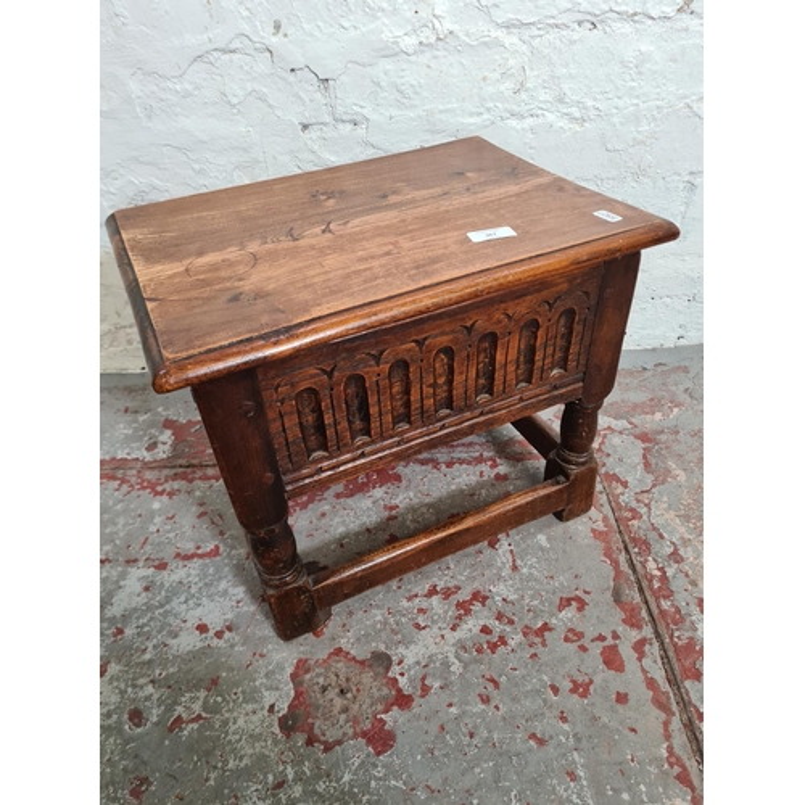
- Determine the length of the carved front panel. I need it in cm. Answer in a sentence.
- The actual length of the carved front panel is close to 30.3 centimeters.
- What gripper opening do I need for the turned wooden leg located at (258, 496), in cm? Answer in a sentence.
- For the turned wooden leg located at (258, 496), the width is 4.7 centimeters.
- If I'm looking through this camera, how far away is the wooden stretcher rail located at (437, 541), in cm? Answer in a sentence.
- The depth of the wooden stretcher rail located at (437, 541) is 86.5 centimeters.
